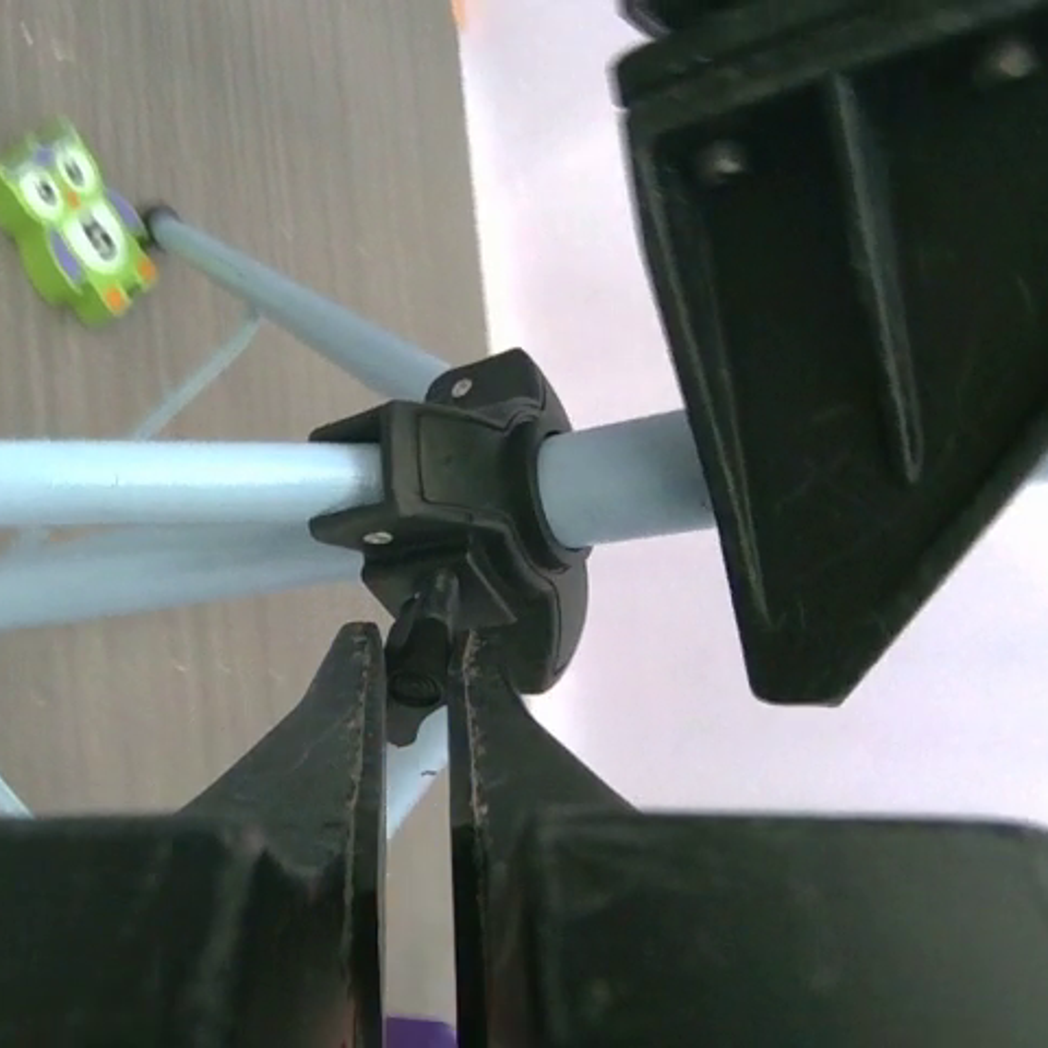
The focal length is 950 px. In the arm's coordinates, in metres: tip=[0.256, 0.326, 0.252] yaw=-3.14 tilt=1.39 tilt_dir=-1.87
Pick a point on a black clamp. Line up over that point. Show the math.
Black clamp: pixel (468, 566)
Going straight down, the gripper lands at: (421, 649)
Gap right in the picture ≈ -0.001 m
Gap up in the picture ≈ 0.012 m
Picture right, in the arm's axes = (cos(yaw), sin(yaw)) = (cos(-3.14), sin(-3.14)) = (-1.000, -0.002)
Picture up, in the arm's axes = (-sin(yaw), cos(yaw)) = (0.002, -1.000)
Move = gap right × picture right + gap up × picture up = -0.001 × (-1.000, -0.002) + 0.012 × (0.002, -1.000) = (0.001, -0.012) m
New position = tip + move = (0.256, 0.326) + (0.001, -0.012) = (0.257, 0.314) m
Length of the move = √(0.001² + (-0.012)²) = 0.012 m
Lined up before moving (within 0.02 m)? 0.012 < 0.02, so yes
